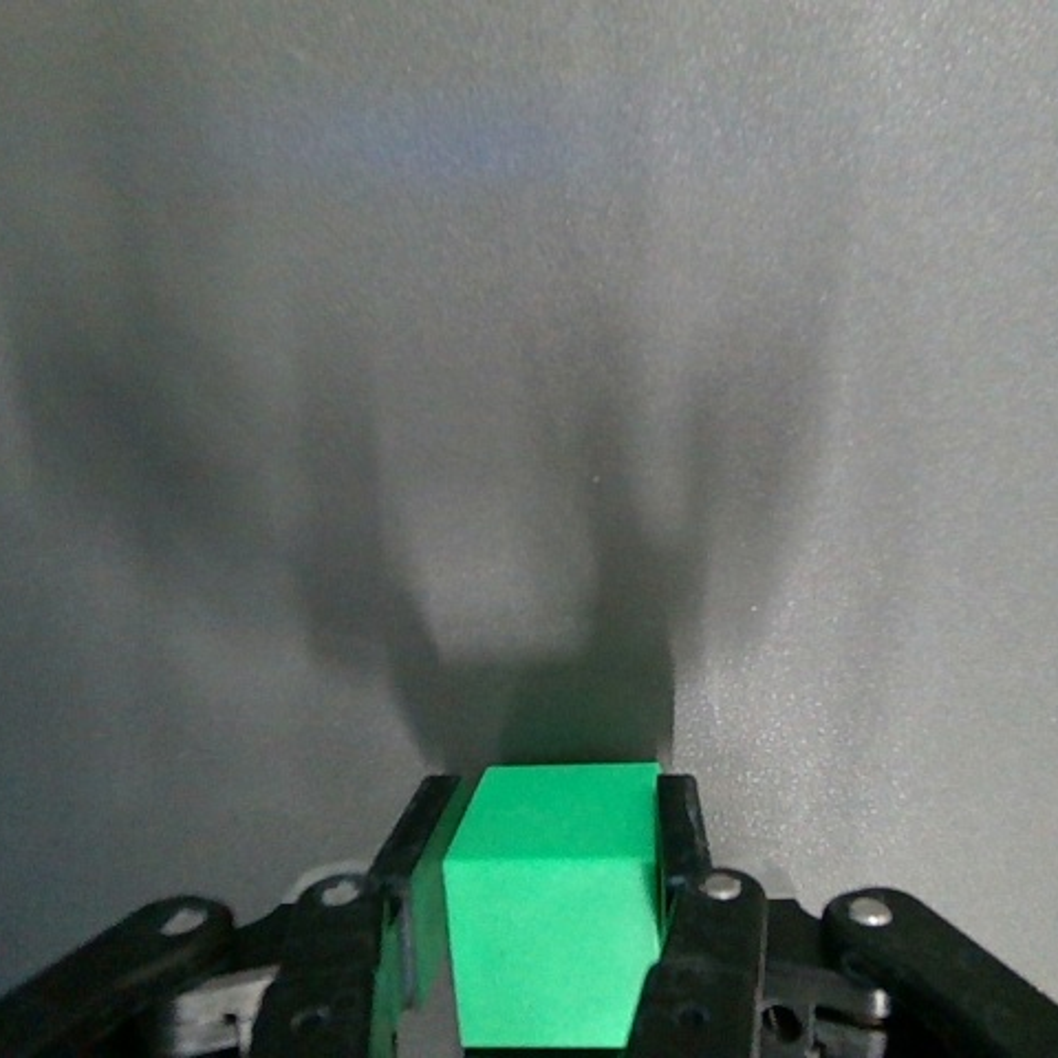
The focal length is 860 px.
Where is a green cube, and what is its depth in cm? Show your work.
Location: (549, 865)
Opposite edges: (448, 905), (655, 905)
Span in the image = 655 − 448 = 207 px
Actual span ≈ 3.3 cm
Depth = focal length × actual span ÷ span in the image = 860 × 3.3 ÷ 207 = 13.7 cm
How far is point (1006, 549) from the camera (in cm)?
15.4
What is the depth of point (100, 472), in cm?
15.3
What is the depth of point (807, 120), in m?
0.132
